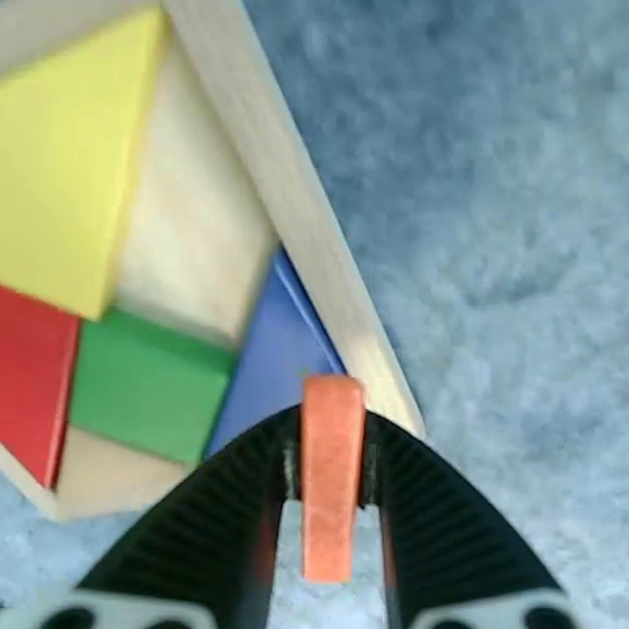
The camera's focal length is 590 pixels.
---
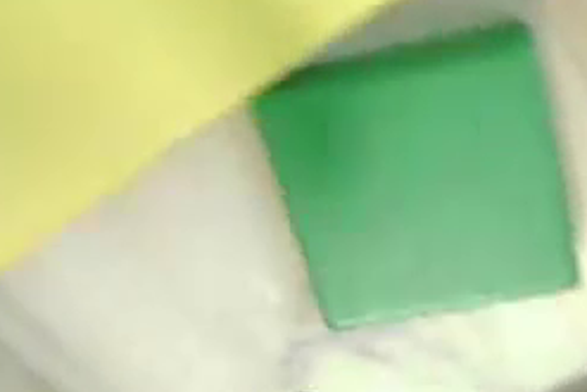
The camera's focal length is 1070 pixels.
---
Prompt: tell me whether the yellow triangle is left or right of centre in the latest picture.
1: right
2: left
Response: 2

